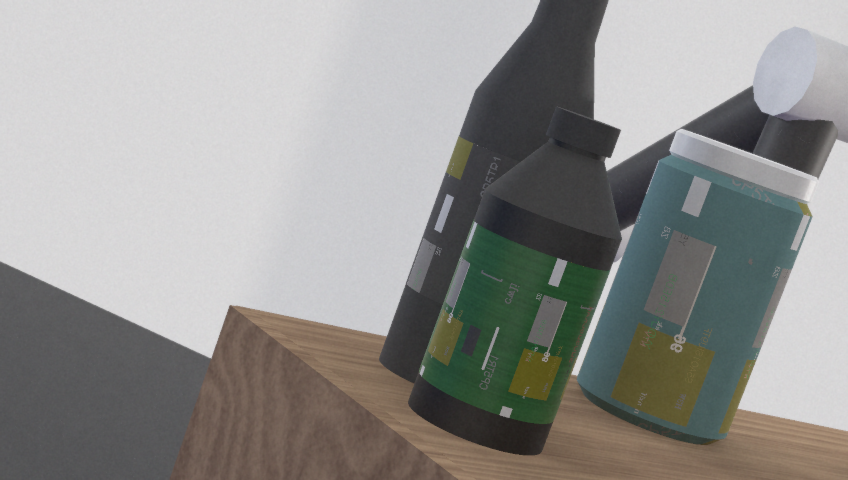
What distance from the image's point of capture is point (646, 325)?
2.717ft

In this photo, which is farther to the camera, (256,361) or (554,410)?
(256,361)

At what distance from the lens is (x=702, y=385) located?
2.709ft

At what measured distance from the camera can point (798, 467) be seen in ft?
2.89

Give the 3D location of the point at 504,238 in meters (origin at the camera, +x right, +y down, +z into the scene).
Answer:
(0.034, -0.001, 0.673)

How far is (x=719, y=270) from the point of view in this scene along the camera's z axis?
81.6cm

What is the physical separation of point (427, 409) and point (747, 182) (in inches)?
9.09

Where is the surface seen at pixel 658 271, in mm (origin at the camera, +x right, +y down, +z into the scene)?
(122, 16, 827)

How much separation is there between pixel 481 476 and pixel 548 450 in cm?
8.9

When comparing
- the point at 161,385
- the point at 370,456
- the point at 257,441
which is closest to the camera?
the point at 370,456

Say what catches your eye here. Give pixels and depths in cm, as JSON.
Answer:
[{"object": "bottle", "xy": [524, 293], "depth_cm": 67.0}]

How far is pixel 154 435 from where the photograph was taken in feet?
15.70

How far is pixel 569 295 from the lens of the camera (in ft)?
2.21

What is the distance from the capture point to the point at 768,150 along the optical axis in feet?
4.11

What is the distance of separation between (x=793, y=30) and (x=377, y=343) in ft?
1.89

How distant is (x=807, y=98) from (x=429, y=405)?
0.63m

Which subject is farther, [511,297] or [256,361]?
[256,361]

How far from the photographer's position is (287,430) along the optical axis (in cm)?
71.2
